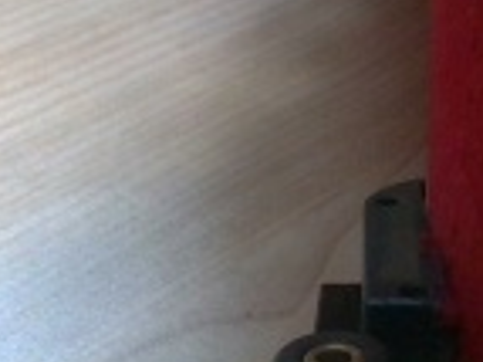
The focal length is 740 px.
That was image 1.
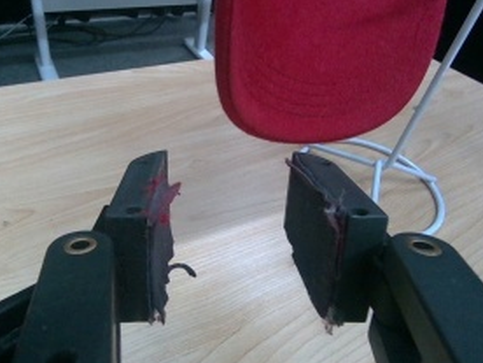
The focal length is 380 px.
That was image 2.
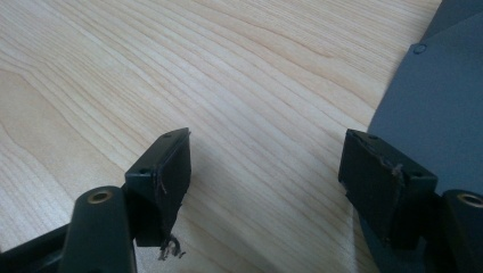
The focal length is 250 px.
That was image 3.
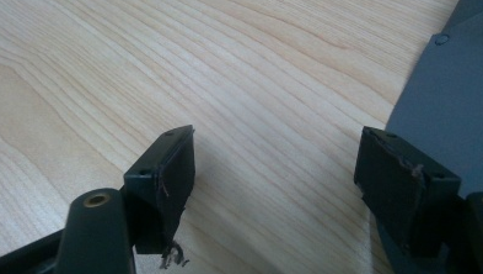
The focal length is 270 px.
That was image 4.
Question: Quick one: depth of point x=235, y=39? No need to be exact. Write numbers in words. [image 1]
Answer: Eighteen centimetres

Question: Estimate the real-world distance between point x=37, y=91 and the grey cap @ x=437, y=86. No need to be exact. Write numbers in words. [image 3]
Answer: Twenty centimetres

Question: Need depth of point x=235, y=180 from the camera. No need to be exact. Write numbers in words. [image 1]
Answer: Sixteen centimetres

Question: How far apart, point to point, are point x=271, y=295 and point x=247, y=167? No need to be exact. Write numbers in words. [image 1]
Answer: Three centimetres

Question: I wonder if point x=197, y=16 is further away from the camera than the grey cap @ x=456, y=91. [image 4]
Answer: Yes

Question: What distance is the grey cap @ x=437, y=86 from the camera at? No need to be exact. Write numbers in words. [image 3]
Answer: Eleven centimetres

